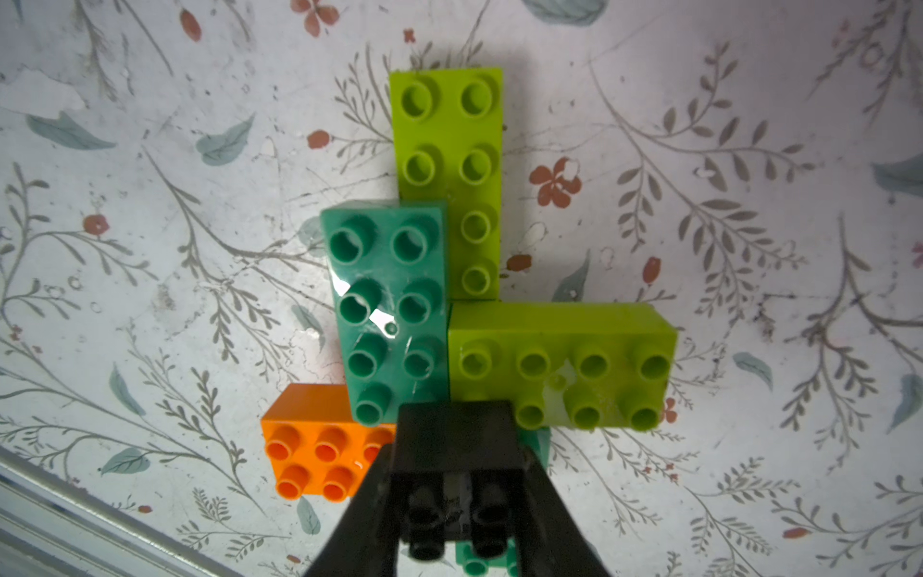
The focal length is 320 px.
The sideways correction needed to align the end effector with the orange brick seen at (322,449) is 5 centimeters to the left.
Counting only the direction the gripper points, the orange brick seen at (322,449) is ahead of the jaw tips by 1 centimeter.
